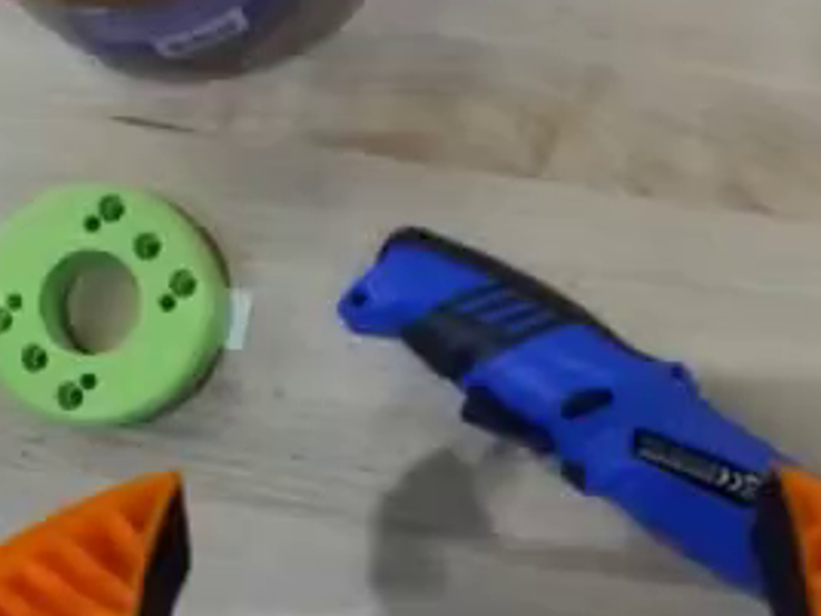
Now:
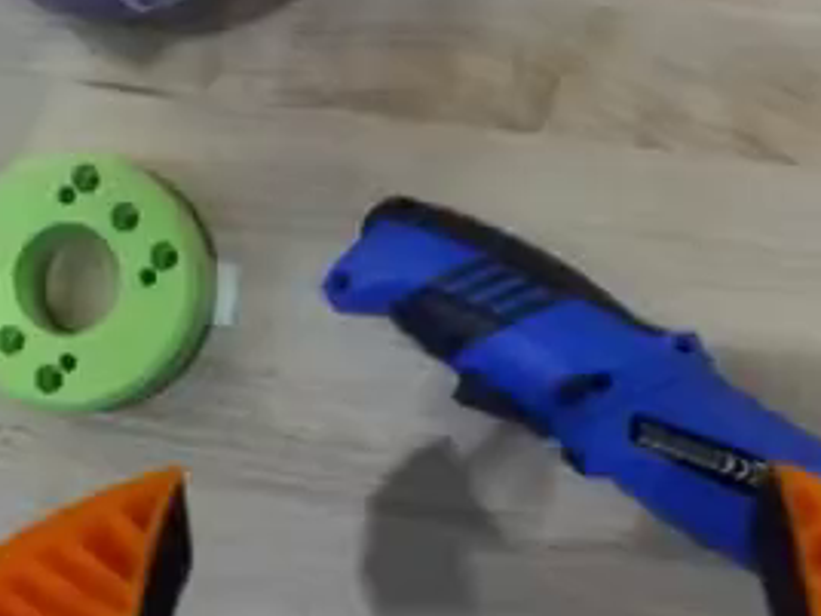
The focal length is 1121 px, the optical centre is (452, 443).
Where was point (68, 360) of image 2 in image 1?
[89, 378]
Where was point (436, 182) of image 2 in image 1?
[443, 219]
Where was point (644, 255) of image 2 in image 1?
[636, 296]
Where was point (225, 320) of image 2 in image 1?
[237, 344]
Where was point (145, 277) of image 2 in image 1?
[165, 302]
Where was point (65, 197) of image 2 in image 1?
[91, 226]
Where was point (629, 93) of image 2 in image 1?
[625, 145]
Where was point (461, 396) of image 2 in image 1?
[466, 413]
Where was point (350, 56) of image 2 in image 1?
[365, 102]
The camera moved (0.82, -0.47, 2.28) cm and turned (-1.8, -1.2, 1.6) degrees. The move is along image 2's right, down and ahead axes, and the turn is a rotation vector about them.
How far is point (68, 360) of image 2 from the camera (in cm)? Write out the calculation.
In image 1: (89, 378)
Lens distortion: small
Corrected for the turn = (89, 378) rotated by (1.8, 1.2, -1.6) degrees = (112, 353)
Parallax in x = 112 - 68 = 44 px
Pixels from centre = 112 - 452 = -340 px
Depth = (focal length * move right - pixels from centre * move ahead) / parallax = (1121 * 0.82 - (-340) * 2.28) / 44 = (919.22 - (-775.2)) / 44 = 1694.42 / 44 = 38.5 cm
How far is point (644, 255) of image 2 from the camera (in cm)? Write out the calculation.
In image 1: (636, 296)
Lens distortion: small
Corrected for the turn = (636, 296) rotated by (1.8, 1.2, -1.6) degrees = (656, 254)
Parallax in x = 656 - 644 = 12 px
Pixels from centre = 656 - 452 = 204 px
Depth = (focal length * move right - pixels from centre * move ahead) / parallax = (1121 * 0.82 - 204 * 2.28) / 12 = (919.22 - 465.12) / 12 = 454.1 / 12 = 37.8 cm
